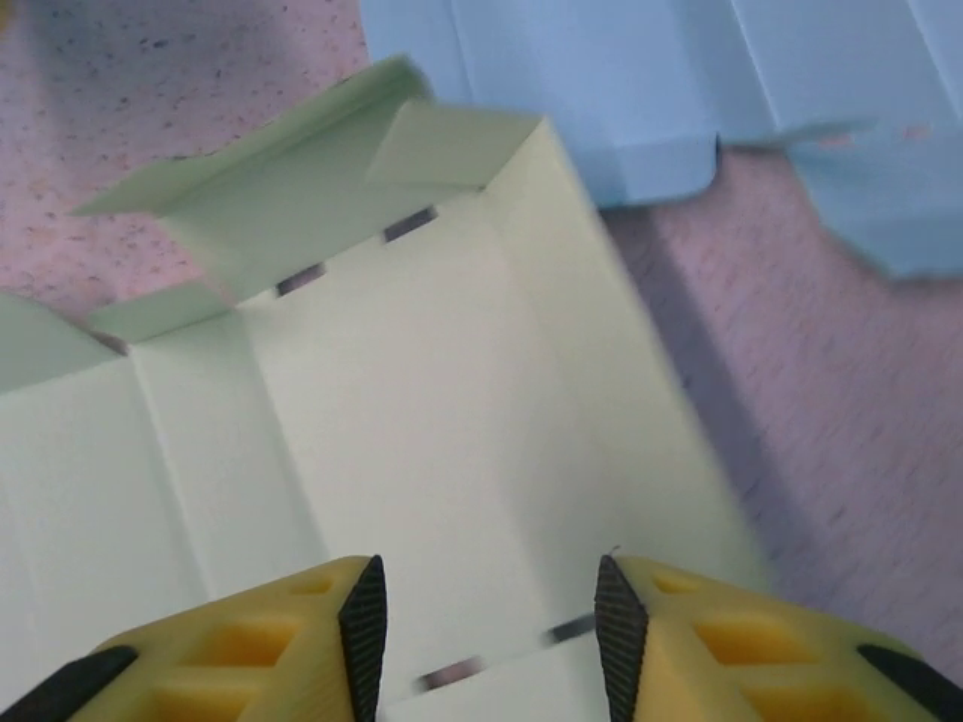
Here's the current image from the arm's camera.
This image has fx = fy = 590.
what's the side-to-side gap from the fingers to the paper box seen at x=459, y=406
Tell me briefly. Probably 1.1 centimetres left.
The paper box seen at x=459, y=406: how far in front of the fingers, along the direction the hand points? Answer in a sentence. It's 12.1 centimetres.
